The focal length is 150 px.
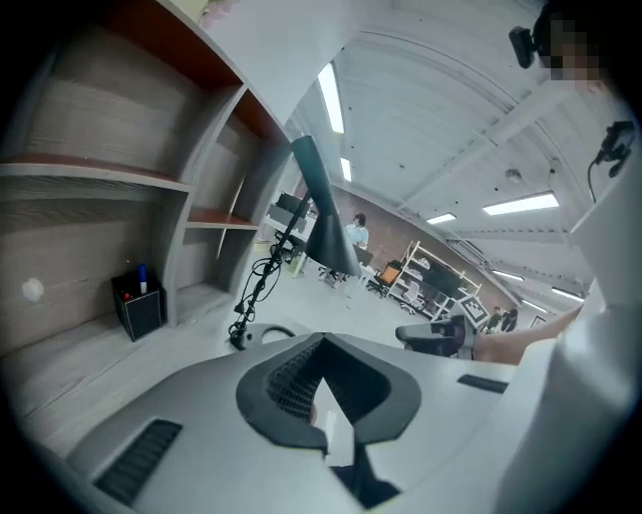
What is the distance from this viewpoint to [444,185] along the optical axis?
2.217 metres

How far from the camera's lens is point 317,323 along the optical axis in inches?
68.45

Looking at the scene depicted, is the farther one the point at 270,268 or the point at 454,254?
the point at 454,254

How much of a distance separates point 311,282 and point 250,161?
2.490 m

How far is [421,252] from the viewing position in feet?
13.394

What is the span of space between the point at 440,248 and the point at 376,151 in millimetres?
3533

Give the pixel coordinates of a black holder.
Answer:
[137,300]

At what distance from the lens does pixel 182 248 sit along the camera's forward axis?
1.156 feet

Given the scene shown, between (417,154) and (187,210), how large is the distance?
3101 millimetres

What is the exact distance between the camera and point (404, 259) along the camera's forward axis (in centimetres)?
422.9

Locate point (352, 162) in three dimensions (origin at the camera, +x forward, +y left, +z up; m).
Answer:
(3.364, -0.812, 2.428)

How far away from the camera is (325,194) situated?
29.1 cm

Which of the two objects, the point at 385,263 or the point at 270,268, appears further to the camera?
the point at 385,263

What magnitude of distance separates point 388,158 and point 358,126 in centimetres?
87.1

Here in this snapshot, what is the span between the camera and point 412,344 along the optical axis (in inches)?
8.66

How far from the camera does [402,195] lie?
12.005 ft

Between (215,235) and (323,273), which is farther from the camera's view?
(323,273)

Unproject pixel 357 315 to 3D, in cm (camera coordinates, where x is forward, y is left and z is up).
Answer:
(237.1, -61.7, -92.2)
